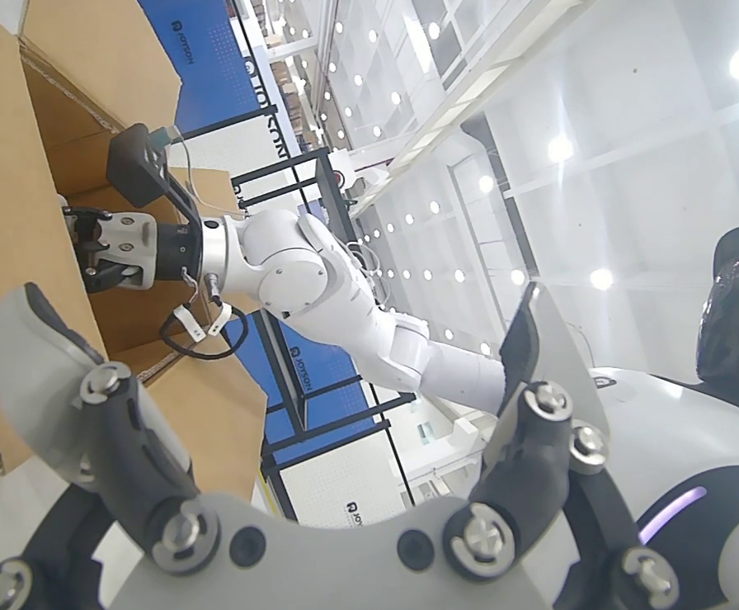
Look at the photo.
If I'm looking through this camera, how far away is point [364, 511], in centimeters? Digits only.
342.7

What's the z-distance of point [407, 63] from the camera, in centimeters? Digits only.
573.5

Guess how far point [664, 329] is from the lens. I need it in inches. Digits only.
184.0

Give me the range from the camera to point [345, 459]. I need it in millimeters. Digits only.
3375

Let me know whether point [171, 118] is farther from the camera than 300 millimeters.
Yes

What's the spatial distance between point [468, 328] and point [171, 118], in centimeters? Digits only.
665.6

